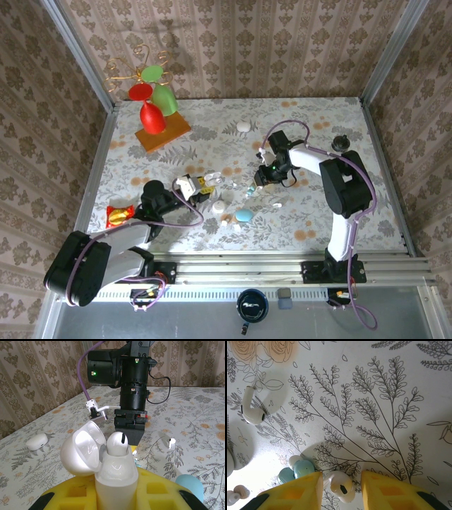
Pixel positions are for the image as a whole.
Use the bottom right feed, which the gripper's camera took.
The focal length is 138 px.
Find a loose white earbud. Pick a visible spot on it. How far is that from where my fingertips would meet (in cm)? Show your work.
Where the fingertips would meet: pixel (342, 477), depth ≈ 9.3 cm
Loose white earbud: pixel (340, 486), depth ≈ 9.4 cm
Ahead = object depth − fingertip depth = 9.4 − 9.3 = 0.1 cm
Right of the fingertips ≈ -0.1 cm
Down from the fingertips ≈ 0.6 cm
Distance = √(ahead² + right² + down²) = √(0.1² + (-0.1)² + 0.6²) = 0.6 cm
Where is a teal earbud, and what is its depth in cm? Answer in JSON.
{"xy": [299, 469], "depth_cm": 10.2}
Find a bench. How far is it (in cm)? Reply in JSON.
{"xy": [385, 429], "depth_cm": 7.9}
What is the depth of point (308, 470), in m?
0.104
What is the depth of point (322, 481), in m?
0.089
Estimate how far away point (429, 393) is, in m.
0.065
